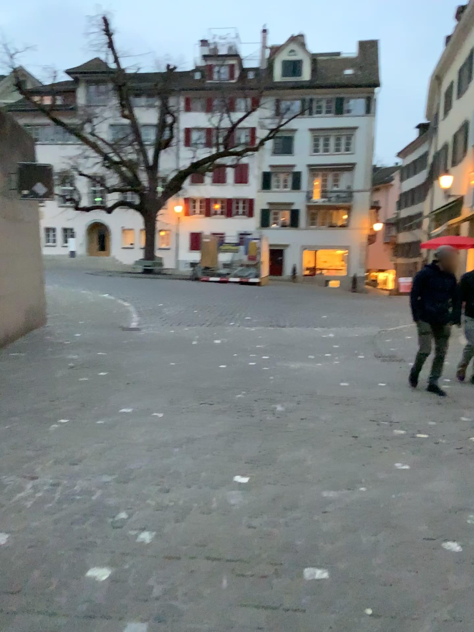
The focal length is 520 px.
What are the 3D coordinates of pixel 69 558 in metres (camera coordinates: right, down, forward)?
(-0.75, 1.12, 2.34)

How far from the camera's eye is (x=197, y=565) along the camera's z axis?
2346 millimetres

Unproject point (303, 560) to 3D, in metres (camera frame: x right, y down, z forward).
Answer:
(0.32, 1.18, 2.44)

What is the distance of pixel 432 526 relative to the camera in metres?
2.86

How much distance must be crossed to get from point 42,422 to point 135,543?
6.52ft

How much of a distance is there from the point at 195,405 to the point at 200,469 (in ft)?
4.72

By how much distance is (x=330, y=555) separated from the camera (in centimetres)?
249

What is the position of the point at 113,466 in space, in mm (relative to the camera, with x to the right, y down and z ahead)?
(-794, 1022, 3381)

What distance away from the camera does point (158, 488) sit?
10.2 ft

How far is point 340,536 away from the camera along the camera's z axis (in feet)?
8.78

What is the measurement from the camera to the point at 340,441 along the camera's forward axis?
13.5 feet

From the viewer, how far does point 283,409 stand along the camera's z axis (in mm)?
4871

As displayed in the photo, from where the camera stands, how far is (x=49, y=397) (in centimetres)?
476

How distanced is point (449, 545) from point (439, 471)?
41.0 inches

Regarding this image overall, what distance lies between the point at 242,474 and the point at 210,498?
1.39ft

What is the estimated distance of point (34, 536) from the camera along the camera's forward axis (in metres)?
2.50
